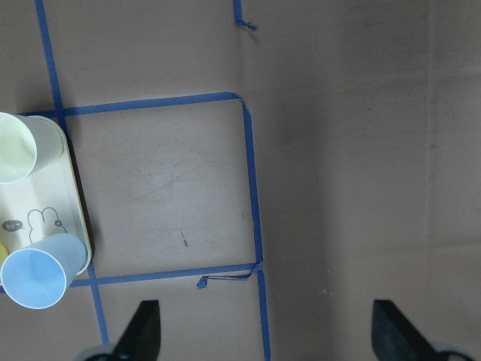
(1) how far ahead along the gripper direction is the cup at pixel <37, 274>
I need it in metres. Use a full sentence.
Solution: Counting only the direction the gripper points, the cup at pixel <37, 274> is ahead of the jaw tips by 0.284 metres.
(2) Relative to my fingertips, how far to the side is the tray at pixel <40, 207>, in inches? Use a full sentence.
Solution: The side offset from the fingertips to the tray at pixel <40, 207> works out to 11.4 inches to the left.
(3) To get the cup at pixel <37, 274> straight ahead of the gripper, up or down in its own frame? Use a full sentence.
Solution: For pointing at the cup at pixel <37, 274>, the required vertical shift in the gripper's frame is down.
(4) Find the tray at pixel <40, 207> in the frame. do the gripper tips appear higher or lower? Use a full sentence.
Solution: The gripper tips are lower in the frame.
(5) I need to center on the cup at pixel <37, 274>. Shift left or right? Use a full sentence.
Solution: The cup at pixel <37, 274> lies to the gripper's left.
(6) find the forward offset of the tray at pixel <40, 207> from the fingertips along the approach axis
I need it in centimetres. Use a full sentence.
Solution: In the gripper's forward direction, the gap from the tips to the tray at pixel <40, 207> measures 31.3 centimetres.
